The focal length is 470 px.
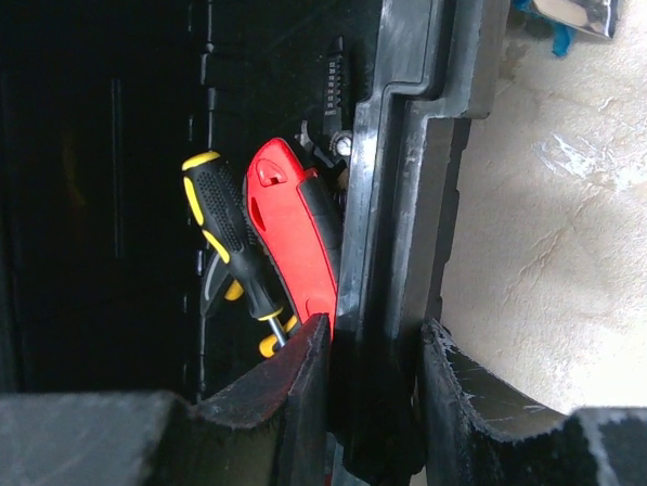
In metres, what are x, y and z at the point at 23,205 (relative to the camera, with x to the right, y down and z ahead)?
(-0.111, -0.014, 0.190)

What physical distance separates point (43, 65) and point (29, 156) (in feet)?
0.112

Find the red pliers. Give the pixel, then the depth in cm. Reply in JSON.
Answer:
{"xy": [296, 225], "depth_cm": 20.3}

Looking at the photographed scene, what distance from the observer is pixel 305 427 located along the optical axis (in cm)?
7.2

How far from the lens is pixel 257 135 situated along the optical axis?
251mm

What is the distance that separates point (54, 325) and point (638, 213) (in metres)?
0.236

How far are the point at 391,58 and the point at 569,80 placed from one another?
108 mm

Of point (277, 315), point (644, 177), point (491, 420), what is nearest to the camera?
point (491, 420)

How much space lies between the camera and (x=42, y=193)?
0.641ft

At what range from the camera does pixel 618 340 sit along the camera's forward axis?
0.173 meters

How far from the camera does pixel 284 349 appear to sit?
0.110m

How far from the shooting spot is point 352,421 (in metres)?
0.121

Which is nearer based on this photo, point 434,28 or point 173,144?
point 434,28

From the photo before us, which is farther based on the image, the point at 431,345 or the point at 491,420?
the point at 431,345

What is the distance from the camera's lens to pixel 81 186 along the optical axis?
0.208 meters

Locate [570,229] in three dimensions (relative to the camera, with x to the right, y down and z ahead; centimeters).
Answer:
(10.0, -0.6, 17.9)

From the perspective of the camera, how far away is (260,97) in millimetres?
248

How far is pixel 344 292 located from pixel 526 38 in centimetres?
13.5

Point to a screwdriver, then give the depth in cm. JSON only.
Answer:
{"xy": [223, 230], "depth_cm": 22.5}
